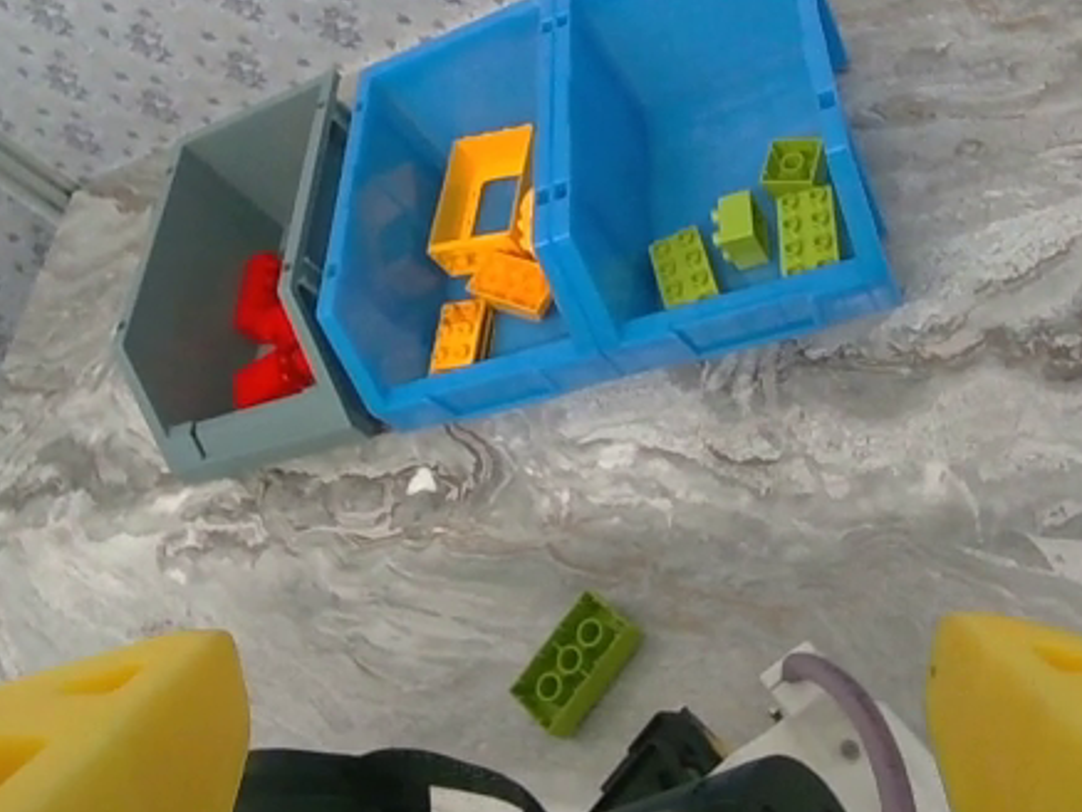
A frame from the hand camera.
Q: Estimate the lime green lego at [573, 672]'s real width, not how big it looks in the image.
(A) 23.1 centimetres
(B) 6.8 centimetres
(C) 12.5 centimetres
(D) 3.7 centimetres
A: D
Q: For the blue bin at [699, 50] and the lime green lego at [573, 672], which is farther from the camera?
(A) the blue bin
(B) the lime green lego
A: A
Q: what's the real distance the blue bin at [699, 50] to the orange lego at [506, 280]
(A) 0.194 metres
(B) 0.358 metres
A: A
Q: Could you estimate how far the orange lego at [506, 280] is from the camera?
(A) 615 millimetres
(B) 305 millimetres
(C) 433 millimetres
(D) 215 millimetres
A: A
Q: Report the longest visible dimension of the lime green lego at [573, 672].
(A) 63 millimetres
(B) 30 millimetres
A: A
